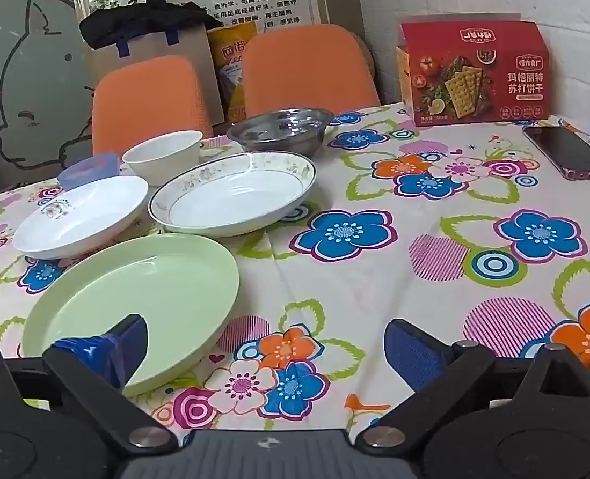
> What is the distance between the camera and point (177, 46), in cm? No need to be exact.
121
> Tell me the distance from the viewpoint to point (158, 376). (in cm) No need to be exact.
21
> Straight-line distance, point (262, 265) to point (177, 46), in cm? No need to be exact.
117
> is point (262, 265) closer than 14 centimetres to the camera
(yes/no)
No.
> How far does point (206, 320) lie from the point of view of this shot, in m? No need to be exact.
0.28
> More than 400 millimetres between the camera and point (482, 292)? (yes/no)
No.
